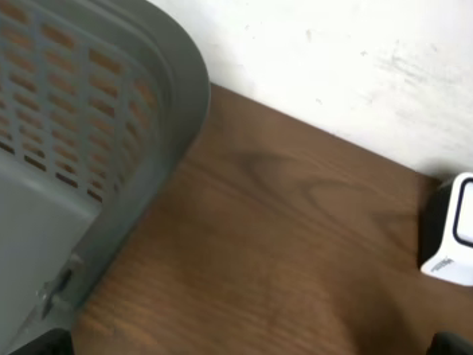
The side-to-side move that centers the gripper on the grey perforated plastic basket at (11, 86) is 20.5 cm left.
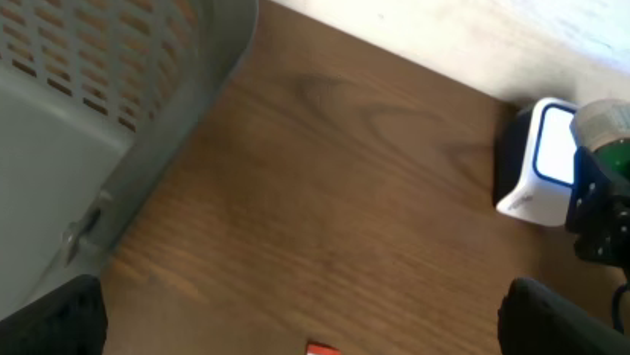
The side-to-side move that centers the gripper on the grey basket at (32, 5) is 20.6 cm left.
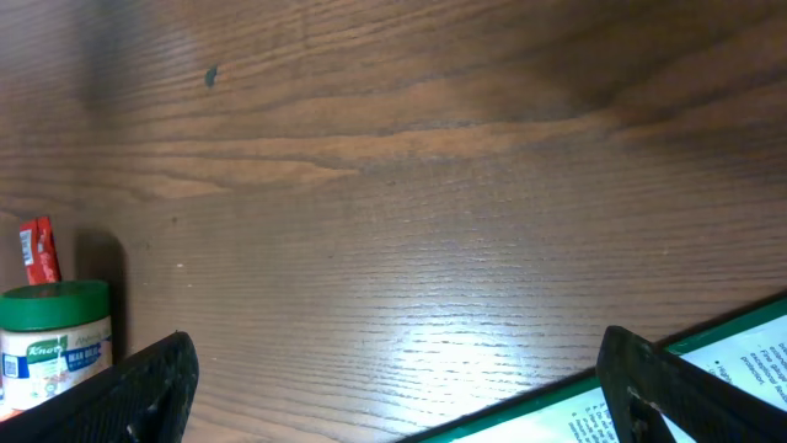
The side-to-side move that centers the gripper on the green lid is 24.1 cm left.
